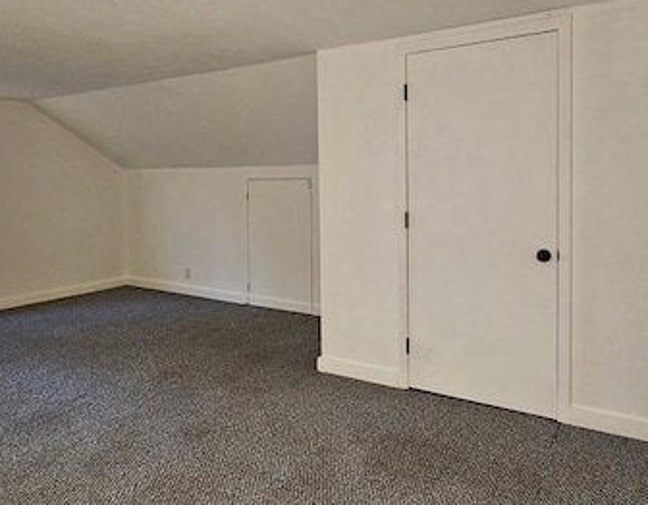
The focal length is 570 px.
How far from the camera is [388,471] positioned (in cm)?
256

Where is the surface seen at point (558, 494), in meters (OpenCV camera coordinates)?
(0.90, 0.92, 2.41)

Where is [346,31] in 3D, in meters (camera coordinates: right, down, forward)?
(0.12, -1.25, 3.14)

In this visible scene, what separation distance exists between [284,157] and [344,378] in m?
2.33

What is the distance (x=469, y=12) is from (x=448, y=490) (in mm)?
2190

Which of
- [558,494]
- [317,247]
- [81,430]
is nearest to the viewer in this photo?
[558,494]

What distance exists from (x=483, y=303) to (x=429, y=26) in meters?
1.54

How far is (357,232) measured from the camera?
3.60m

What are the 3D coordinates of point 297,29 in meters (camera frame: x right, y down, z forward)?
(-0.15, -1.24, 3.06)

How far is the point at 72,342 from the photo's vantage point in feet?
14.5

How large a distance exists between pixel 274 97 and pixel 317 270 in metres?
1.74

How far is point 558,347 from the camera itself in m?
3.08

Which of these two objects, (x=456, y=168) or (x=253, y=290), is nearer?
(x=456, y=168)

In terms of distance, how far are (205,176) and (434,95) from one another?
333 cm

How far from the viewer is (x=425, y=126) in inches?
129

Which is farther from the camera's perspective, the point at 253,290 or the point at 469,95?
the point at 253,290

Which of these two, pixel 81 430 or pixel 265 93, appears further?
pixel 265 93

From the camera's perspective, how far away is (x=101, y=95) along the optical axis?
498 centimetres

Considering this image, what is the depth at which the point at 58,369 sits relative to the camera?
12.4ft

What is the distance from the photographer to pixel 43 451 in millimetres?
2660

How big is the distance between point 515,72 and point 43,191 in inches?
190

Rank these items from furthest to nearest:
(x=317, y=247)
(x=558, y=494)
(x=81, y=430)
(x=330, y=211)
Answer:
(x=317, y=247) > (x=330, y=211) > (x=81, y=430) > (x=558, y=494)

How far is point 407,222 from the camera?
3.42m
